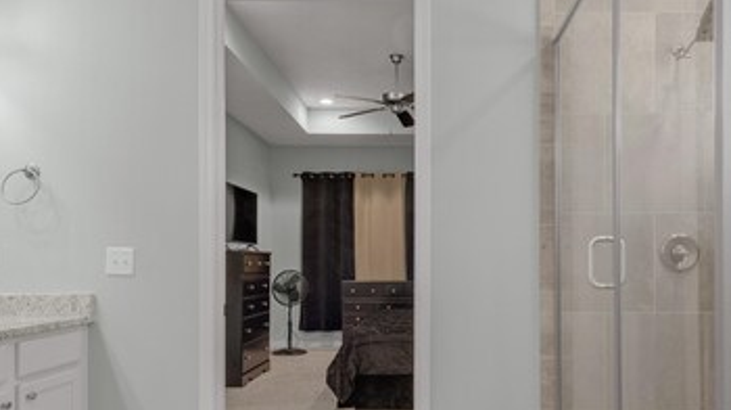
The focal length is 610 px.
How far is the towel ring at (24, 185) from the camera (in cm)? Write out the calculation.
Edge pixels: (0, 185), (42, 185)
Real span ≈ 18.1 cm
Apparent span = 42 − 0 = 42 px
Distance = focal length × real span / apparent span = 610 × 18.1 / 42 = 262.9 cm
